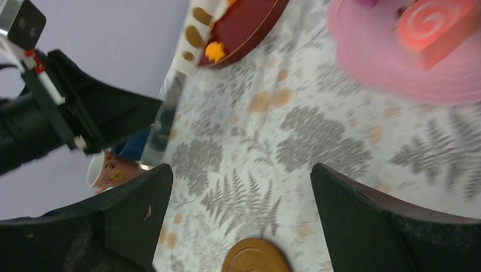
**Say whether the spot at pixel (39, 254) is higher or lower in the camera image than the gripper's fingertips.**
Lower.

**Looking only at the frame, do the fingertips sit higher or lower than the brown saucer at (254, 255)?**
Higher.

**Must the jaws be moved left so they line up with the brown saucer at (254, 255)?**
Nope.

